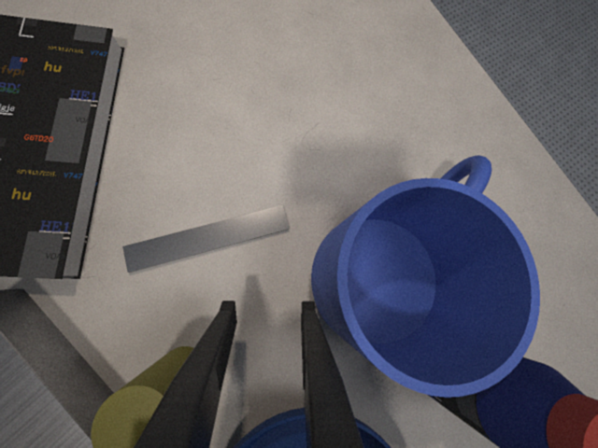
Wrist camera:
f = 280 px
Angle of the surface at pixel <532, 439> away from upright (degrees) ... 24°
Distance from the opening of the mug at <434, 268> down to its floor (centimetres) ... 8cm
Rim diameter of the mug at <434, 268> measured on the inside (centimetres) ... 9cm
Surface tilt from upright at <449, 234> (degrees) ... 0°
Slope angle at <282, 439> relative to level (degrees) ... 0°
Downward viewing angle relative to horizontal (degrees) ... 78°
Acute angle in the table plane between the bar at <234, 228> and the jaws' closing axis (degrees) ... 17°
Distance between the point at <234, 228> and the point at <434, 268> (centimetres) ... 15cm
